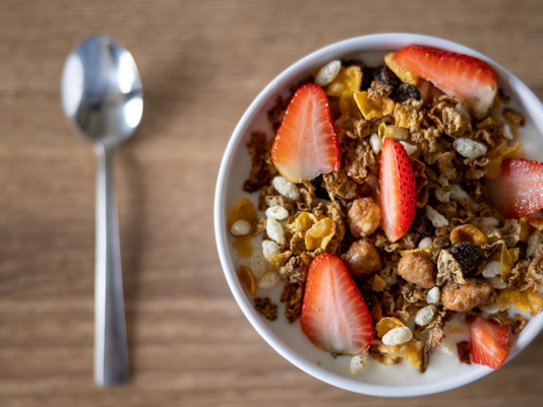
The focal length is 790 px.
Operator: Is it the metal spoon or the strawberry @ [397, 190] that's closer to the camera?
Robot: The strawberry.
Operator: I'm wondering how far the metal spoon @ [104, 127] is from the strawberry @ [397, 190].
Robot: Approx. 0.154m.
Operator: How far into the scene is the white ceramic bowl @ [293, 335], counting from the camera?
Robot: Approx. 0.315m.
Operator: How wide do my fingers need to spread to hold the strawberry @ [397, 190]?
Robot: Approx. 0.013m.
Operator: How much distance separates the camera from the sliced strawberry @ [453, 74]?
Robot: Approx. 0.309m.
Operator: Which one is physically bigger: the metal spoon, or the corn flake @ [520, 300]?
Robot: The metal spoon.
